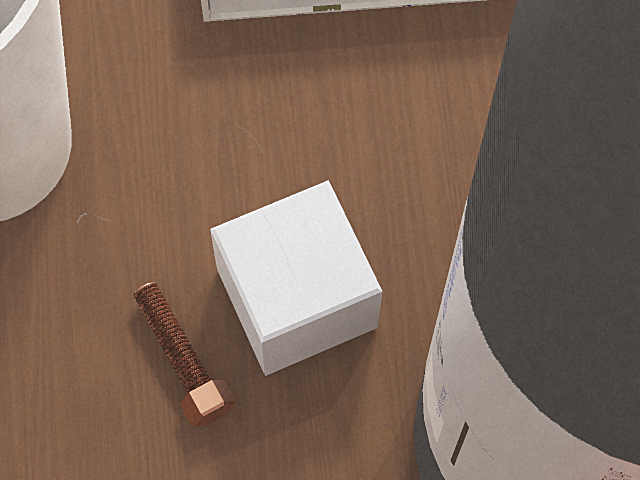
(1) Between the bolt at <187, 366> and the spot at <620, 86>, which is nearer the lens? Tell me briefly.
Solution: It's the spot at <620, 86>.
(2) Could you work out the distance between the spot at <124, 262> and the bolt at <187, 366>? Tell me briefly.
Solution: Just about 0.041 meters.
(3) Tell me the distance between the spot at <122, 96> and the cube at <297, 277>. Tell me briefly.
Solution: I'd say 0.097 meters.
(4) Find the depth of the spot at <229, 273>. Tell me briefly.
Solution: 0.437 meters.
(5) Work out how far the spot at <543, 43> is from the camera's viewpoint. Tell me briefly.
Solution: Close to 0.229 meters.
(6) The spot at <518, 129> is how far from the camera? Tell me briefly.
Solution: Roughly 0.233 meters.
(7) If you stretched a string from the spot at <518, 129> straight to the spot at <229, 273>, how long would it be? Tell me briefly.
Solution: 0.212 meters or so.
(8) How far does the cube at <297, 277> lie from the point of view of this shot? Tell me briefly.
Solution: It's roughly 0.433 meters from the lens.
